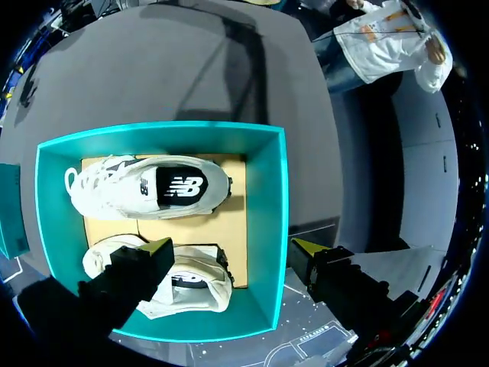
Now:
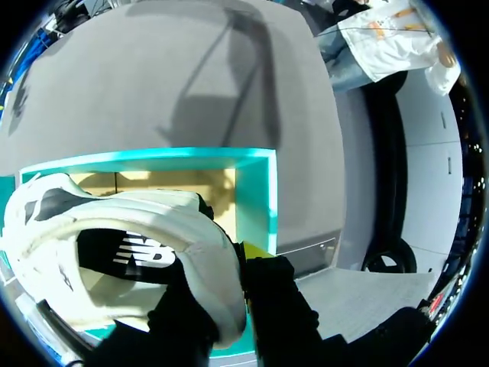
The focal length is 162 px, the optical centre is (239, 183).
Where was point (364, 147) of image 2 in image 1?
[360, 148]
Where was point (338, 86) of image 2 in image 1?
[333, 89]
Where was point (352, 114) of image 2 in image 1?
[347, 116]
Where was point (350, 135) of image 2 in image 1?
[345, 137]
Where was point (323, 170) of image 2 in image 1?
[321, 160]
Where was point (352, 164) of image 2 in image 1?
[348, 164]
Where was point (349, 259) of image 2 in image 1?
hidden
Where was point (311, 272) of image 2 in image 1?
hidden
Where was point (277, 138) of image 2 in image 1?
hidden
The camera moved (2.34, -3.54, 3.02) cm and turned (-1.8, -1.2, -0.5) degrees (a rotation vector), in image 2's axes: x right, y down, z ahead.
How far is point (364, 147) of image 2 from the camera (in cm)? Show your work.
In image 1: (360, 148)
Lens distortion: too large to triangulate
Depth by eye: about 141.1 cm
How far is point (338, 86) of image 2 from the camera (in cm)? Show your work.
In image 1: (333, 89)
Lens distortion: too large to triangulate
Depth by eye: about 64.3 cm
